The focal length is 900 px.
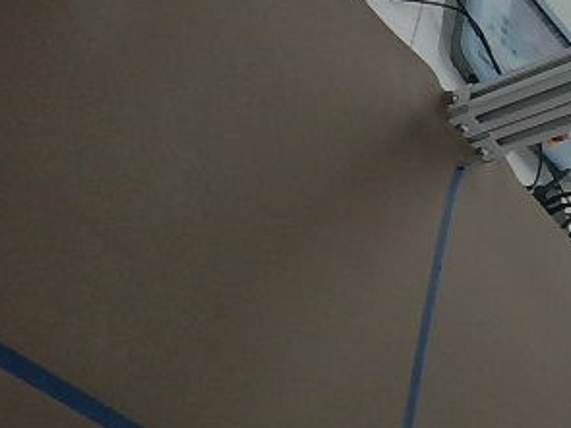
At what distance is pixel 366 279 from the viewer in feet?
2.062

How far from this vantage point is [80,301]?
463 mm

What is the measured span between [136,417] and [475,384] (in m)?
0.317

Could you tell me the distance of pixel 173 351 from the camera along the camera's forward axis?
1.625 ft

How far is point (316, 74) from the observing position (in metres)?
0.648

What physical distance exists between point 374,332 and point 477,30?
1.642ft

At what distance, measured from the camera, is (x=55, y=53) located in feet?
1.612

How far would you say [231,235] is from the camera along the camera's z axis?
0.547 meters

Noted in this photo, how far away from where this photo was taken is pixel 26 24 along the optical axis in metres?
0.483

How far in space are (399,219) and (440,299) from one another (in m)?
0.072

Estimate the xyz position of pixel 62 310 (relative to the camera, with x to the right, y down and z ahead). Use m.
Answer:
(-0.108, 0.047, 0.455)

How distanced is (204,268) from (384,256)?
171mm

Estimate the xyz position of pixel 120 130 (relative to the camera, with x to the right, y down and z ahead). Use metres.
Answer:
(-0.089, -0.046, 0.509)

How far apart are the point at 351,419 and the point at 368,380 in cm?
3.3

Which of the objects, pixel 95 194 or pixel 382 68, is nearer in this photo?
pixel 95 194

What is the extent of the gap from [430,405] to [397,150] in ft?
0.647

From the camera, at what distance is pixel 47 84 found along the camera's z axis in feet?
1.586

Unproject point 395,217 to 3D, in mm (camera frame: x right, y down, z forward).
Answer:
(83, 3, 672)

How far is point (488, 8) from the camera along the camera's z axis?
1046 mm

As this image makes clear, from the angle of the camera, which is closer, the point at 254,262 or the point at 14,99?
the point at 14,99

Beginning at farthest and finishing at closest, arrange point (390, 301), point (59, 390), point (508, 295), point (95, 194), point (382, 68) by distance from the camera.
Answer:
point (508, 295)
point (382, 68)
point (390, 301)
point (95, 194)
point (59, 390)

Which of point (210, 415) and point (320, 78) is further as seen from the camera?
point (320, 78)

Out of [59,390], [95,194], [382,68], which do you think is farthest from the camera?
[382,68]
